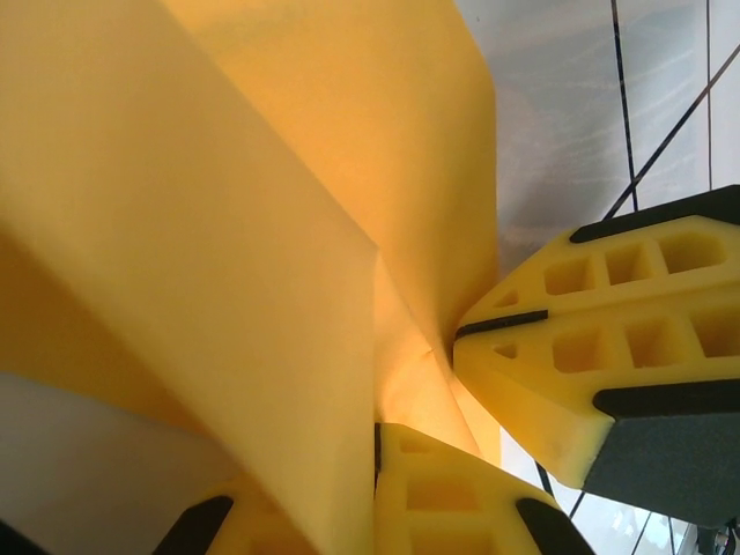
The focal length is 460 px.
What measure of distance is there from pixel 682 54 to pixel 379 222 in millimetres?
192

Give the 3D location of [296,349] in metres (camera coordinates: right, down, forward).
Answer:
(-0.011, 0.010, 0.068)

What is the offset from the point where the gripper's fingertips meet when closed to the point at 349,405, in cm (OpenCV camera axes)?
(-0.4, -1.4, -2.0)

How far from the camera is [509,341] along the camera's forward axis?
0.100m

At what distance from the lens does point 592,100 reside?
0.149 metres

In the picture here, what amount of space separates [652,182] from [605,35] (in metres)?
0.075

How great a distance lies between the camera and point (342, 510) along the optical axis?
61mm

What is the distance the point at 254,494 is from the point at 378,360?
0.034m

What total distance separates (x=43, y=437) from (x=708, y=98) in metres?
0.298

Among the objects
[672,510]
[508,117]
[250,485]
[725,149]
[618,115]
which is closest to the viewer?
[250,485]

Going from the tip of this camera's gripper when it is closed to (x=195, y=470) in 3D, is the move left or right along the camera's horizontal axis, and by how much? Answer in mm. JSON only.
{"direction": "left", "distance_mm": 30}

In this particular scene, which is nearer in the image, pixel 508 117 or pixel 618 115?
pixel 508 117

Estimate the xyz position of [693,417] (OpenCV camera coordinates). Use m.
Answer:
(0.052, 0.022, 0.073)

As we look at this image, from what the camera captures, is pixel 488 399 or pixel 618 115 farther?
pixel 618 115

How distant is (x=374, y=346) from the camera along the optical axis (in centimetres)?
8.0

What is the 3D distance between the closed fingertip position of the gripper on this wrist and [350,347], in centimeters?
3.0

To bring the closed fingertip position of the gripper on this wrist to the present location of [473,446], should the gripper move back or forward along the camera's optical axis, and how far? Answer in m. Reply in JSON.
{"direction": "forward", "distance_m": 0.027}

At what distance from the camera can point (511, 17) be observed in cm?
11.4

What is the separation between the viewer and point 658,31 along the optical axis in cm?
17.6

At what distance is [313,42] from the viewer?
78mm

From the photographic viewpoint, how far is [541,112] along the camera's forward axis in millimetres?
129

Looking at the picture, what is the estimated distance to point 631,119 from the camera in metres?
0.171

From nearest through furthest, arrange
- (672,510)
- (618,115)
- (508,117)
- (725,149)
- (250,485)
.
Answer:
(250,485) → (672,510) → (508,117) → (618,115) → (725,149)

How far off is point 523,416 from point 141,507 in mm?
73

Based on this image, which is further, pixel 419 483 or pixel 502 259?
pixel 502 259

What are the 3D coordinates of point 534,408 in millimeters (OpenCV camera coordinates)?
(34, 26, 92)

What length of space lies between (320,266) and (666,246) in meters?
0.075
